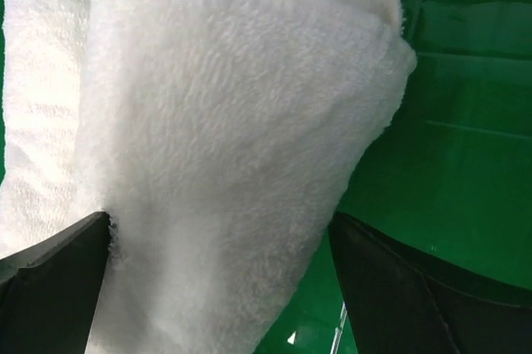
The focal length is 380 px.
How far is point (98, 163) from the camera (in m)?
0.131
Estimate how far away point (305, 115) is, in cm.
11.1
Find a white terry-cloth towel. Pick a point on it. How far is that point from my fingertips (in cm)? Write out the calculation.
Where the fingertips would meet: pixel (219, 220), depth ≈ 14.9 cm
White terry-cloth towel: pixel (240, 89), depth ≈ 11.1 cm
Forward = object depth − fingertip depth = 11.1 − 14.9 = -3.8 cm
Right of the fingertips ≈ 0.7 cm
Down from the fingertips ≈ -4.3 cm
Distance = √(forward² + right² + down²) = √((-3.8)² + 0.7² + (-4.3)²) = 5.8 cm
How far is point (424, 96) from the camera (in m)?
0.153
